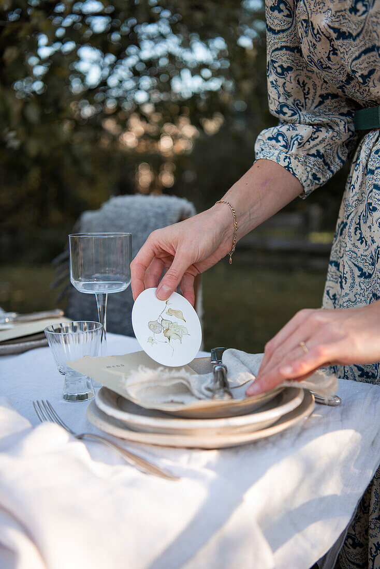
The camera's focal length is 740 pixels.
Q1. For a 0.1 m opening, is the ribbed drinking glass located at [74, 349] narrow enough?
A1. yes

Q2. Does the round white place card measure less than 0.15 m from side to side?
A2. yes

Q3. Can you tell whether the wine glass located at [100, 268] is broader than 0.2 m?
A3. no

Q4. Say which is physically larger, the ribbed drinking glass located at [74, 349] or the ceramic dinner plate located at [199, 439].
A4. the ceramic dinner plate

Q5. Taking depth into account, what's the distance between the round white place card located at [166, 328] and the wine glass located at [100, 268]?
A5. 0.171 m

